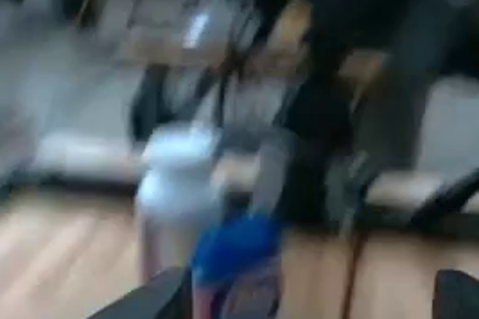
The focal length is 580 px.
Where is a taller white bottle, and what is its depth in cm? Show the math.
Location: (182, 194)
Endpoints: (137, 202), (223, 202)
Span in pixels = 223 − 137 = 86 px
Physical span ≈ 6.1 cm
Distance = focal length × physical span / span in pixels = 580 × 6.1 / 86 = 41.1 cm
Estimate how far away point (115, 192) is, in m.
0.729
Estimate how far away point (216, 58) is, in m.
1.682
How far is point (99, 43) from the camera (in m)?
5.154
